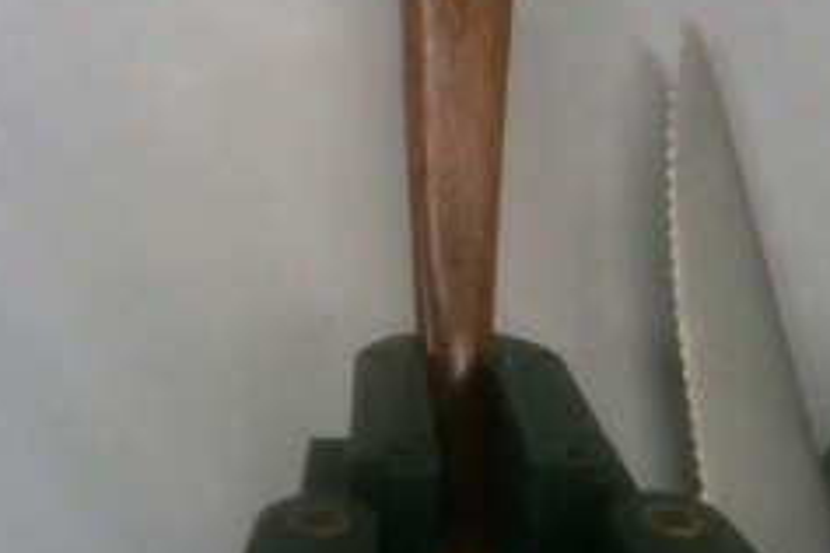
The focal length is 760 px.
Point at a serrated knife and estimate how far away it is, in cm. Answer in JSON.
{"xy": [747, 421], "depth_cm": 12.3}
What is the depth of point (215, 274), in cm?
13.3
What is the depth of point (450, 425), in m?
0.089
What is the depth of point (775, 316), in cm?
12.3
